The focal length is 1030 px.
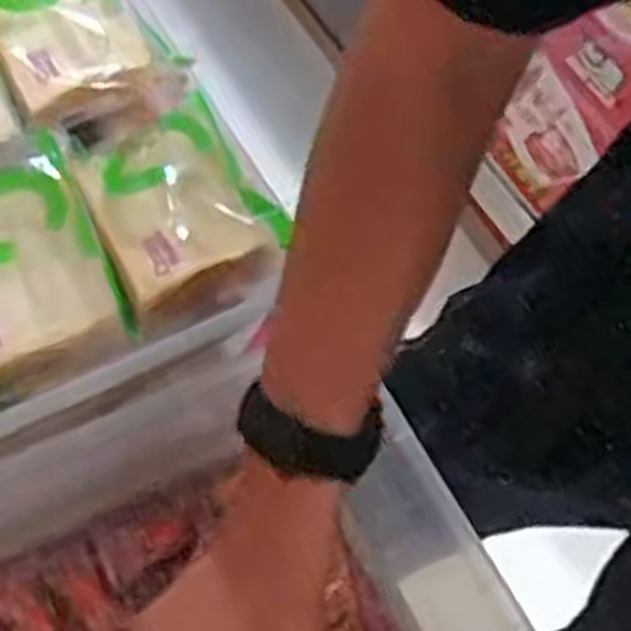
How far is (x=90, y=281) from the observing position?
51.8 cm

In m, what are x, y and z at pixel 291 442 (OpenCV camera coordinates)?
(-0.011, 0.053, 0.443)

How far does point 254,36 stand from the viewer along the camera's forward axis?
198.0 centimetres

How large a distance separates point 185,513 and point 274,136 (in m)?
1.52

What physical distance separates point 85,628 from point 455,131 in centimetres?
33.1

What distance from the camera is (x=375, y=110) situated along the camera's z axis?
0.41m

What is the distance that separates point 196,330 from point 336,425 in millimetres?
110

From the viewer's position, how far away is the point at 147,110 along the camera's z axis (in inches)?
23.33

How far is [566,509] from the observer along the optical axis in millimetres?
683

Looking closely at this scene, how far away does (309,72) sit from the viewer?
2.04 metres

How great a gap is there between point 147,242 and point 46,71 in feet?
0.40

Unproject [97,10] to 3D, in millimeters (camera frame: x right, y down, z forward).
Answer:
(-124, -175, 568)

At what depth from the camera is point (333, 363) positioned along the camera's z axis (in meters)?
0.43

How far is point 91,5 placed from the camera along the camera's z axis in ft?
1.86

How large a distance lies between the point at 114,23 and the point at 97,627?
0.33 meters

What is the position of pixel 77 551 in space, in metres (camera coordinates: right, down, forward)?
(-0.132, 0.130, 0.568)

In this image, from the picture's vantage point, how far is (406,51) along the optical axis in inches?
15.72
